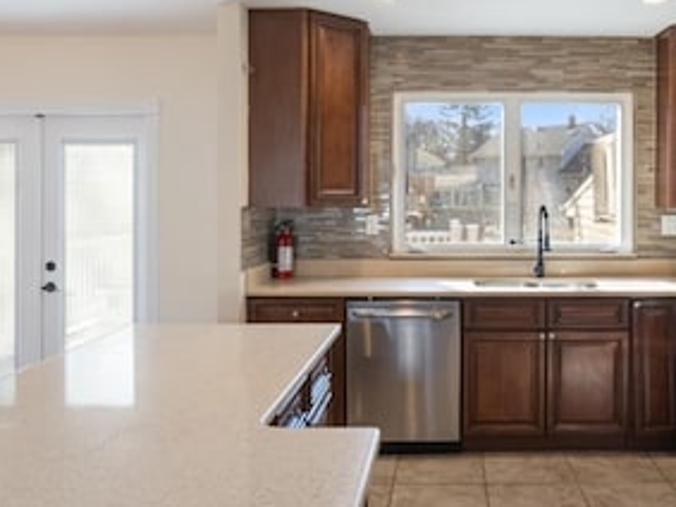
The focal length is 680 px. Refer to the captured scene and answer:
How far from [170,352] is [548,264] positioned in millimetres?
2535

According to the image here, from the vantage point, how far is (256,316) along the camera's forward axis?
360 cm

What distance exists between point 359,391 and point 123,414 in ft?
6.90

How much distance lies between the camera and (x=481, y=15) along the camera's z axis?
347 centimetres

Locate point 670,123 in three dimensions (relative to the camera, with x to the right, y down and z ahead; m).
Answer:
(1.90, -0.74, 3.55)

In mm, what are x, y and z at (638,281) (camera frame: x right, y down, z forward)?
(1764, 160, 3732)

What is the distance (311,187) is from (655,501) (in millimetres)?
2249

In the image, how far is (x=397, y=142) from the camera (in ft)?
13.5

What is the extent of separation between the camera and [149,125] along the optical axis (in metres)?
4.46

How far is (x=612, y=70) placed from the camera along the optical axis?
3864 millimetres

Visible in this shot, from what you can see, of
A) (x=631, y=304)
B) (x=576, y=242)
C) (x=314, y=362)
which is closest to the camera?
(x=314, y=362)

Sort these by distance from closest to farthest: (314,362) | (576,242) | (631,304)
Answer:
(314,362)
(631,304)
(576,242)

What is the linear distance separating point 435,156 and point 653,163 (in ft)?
4.40

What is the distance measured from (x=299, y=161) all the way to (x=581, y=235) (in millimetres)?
1811

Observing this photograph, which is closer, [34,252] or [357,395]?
[357,395]

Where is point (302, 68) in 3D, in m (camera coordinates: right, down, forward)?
(-0.16, -0.97, 3.49)

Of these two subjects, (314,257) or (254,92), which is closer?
(254,92)

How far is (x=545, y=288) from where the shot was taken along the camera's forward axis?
3.55m

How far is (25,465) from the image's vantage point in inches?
54.3

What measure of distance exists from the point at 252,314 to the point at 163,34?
196 cm

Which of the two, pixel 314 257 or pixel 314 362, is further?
pixel 314 257

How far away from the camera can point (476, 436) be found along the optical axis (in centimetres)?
362

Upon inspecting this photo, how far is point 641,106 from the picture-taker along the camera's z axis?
12.6 ft
